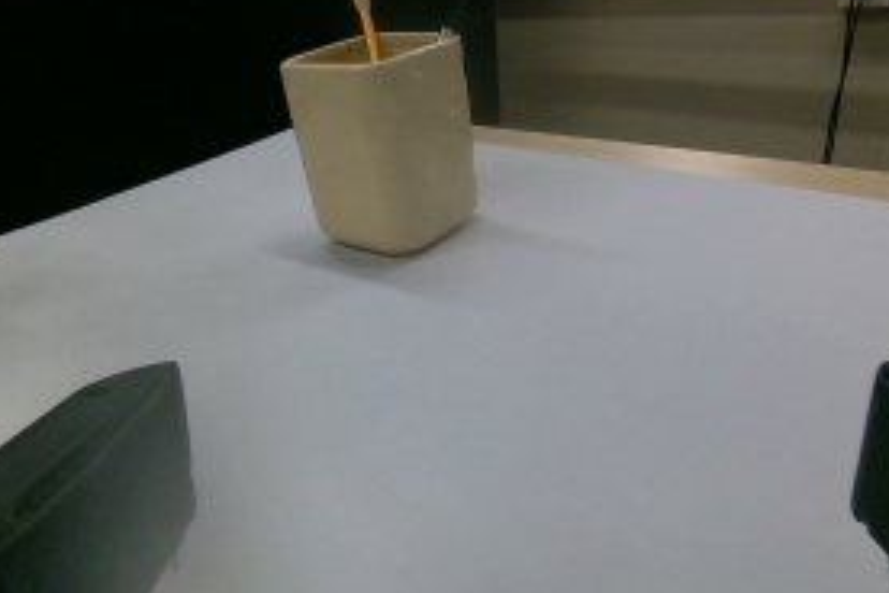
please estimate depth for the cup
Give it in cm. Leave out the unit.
36.7
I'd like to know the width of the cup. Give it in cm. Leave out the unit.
9.8
